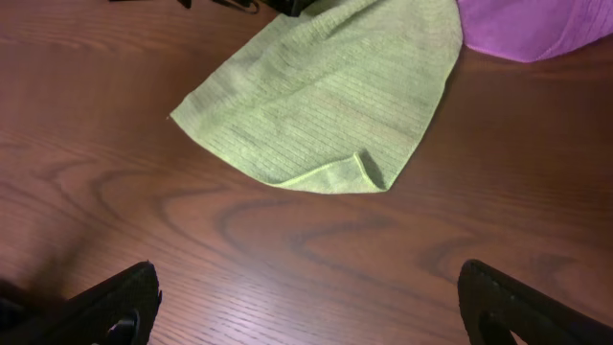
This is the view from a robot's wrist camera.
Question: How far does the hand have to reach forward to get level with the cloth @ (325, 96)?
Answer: I'd say 12 inches.

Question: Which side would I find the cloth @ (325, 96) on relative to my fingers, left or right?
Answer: Right, no doubt.

